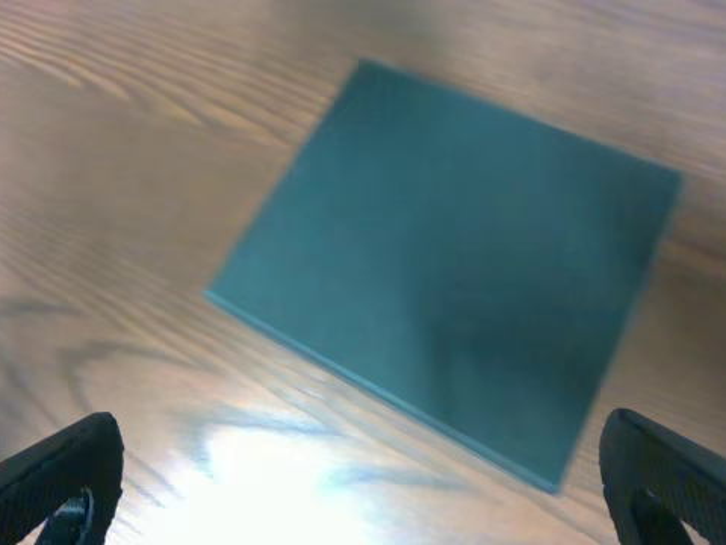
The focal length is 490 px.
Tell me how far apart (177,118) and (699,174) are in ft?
1.341

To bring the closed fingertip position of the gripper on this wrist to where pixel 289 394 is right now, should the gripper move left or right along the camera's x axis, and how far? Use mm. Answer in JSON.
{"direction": "left", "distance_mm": 48}

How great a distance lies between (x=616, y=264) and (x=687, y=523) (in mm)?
202

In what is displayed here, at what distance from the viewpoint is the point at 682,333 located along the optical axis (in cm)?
31.8

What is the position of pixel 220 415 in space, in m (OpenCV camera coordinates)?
(-0.098, 0.098, 0.335)

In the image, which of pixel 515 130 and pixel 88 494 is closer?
pixel 88 494

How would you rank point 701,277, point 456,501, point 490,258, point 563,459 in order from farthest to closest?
point 701,277 > point 456,501 > point 490,258 > point 563,459

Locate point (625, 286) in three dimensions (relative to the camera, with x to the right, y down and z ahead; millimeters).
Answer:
(131, 7, 245)

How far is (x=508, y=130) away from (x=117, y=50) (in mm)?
377

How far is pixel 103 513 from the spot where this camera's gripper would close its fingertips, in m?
0.048

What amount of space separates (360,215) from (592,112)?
0.729ft

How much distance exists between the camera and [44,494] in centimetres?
7.5

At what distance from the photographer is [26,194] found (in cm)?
41.2

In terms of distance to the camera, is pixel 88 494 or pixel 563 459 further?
pixel 563 459

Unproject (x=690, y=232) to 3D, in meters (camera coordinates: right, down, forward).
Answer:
(0.224, -0.027, 0.337)

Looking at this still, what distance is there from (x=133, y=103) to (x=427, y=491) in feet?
1.295

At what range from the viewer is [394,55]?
0.413 m

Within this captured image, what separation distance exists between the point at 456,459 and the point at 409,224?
0.153 m

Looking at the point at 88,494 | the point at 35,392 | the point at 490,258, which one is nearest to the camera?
the point at 88,494

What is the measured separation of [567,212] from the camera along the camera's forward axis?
0.857 feet

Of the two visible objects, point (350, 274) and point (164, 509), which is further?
point (164, 509)

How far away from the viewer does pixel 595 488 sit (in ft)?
0.970

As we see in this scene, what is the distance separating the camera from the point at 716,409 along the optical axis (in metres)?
0.301

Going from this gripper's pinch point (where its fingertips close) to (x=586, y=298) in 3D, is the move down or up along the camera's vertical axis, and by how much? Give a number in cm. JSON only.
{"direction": "up", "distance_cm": 2.1}

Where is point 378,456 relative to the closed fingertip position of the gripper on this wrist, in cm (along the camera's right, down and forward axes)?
(1.2, 8.3, 22.0)

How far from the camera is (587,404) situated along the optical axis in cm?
22.9

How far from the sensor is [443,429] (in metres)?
0.230
